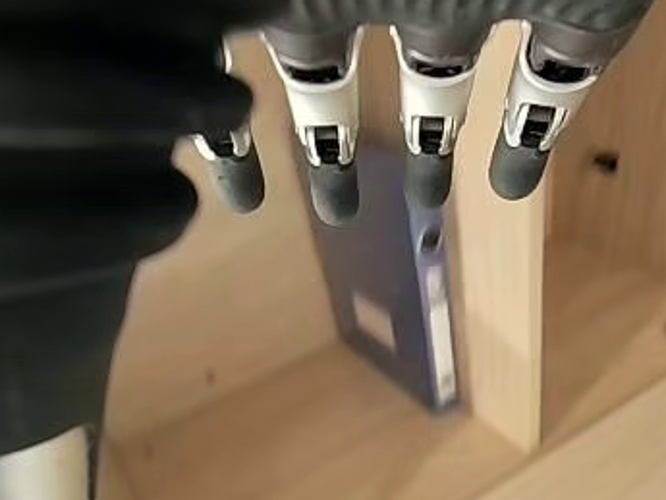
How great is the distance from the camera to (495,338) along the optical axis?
59.3 centimetres

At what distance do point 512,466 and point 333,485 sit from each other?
0.591 feet

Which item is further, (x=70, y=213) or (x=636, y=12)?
(x=636, y=12)

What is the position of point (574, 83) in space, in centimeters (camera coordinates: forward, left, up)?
(13.8, -5.1, 3.5)

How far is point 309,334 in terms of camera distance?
0.817 metres

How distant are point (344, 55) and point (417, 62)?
2.9 cm

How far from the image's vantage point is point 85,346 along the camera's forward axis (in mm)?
62

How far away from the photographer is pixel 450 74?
158 millimetres

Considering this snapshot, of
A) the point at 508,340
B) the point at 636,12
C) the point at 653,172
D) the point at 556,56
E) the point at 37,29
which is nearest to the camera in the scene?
the point at 37,29

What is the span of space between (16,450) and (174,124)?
3.7 centimetres

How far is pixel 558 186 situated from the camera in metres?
0.929

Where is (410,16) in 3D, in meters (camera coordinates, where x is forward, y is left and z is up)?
(0.088, -0.010, 0.031)

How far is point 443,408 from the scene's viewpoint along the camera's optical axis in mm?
663

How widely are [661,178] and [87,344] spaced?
2.816ft

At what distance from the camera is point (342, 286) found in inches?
30.22

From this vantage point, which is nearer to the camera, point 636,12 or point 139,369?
point 636,12

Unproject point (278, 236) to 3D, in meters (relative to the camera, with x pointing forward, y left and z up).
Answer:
(0.759, 0.067, 0.015)

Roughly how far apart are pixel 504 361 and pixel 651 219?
0.365 meters

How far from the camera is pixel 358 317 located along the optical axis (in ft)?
2.472

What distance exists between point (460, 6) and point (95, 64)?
0.052 meters

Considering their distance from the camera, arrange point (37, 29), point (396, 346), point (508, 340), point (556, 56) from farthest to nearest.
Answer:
point (396, 346)
point (508, 340)
point (556, 56)
point (37, 29)

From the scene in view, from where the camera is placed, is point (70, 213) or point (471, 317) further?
point (471, 317)

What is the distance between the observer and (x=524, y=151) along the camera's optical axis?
0.538 feet
